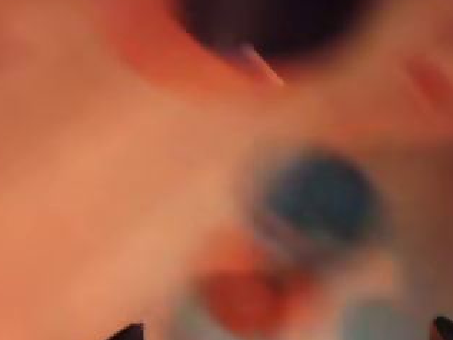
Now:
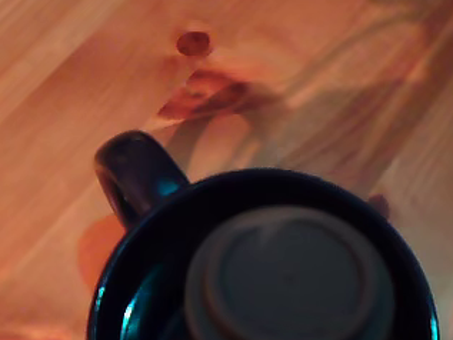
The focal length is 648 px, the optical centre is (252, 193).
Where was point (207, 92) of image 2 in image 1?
out of view
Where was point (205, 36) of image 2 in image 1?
out of view
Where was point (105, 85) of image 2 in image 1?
out of view
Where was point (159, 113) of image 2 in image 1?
out of view
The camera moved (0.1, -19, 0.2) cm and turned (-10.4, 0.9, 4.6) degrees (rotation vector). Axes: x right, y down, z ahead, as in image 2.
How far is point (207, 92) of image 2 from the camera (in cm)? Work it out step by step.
Same point in image 1: out of view, so can't triangulate
Estimated depth: about 28.0 cm
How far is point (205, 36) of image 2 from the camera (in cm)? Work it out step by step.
Same point in image 1: out of view, so can't triangulate
Estimated depth: about 29.0 cm
